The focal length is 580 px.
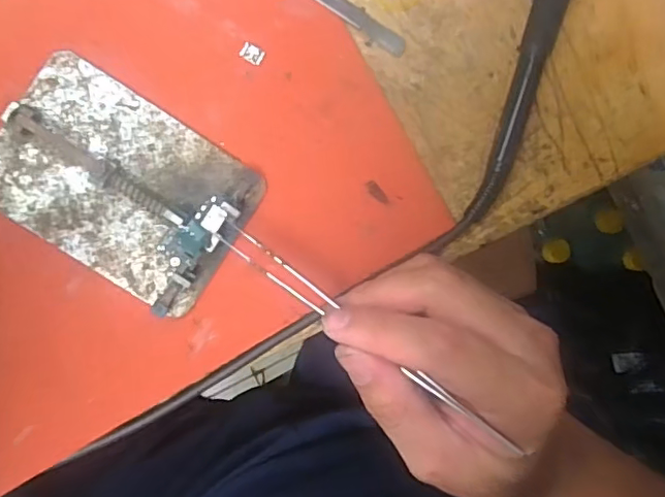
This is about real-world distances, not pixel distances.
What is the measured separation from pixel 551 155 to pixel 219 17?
0.187 meters

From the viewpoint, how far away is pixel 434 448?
242 millimetres

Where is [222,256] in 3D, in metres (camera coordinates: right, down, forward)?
(-0.053, 0.004, 0.277)

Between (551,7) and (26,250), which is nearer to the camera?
(26,250)

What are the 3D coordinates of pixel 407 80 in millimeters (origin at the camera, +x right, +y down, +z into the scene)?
(38, -87, 299)

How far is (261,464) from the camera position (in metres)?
0.381

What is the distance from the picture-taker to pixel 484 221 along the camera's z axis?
0.307 m

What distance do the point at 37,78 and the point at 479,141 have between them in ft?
0.721

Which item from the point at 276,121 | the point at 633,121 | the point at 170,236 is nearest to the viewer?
the point at 170,236

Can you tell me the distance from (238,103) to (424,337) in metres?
0.144

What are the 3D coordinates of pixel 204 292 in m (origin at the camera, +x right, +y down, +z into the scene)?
(-0.062, 0.021, 0.277)

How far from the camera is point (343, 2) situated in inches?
11.39

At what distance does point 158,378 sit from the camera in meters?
0.274

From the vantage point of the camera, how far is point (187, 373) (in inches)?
10.90

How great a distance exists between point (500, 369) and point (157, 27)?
0.215 meters

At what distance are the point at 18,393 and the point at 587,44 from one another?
0.333 meters

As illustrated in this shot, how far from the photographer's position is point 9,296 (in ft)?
0.844

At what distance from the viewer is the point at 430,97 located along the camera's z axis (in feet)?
0.988

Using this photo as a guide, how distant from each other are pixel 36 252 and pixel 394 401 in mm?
174

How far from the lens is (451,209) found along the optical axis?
30.4 cm

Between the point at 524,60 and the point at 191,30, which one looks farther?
the point at 524,60

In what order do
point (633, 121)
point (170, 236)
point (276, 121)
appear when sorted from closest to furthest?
point (170, 236) → point (276, 121) → point (633, 121)

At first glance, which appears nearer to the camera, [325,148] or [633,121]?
[325,148]
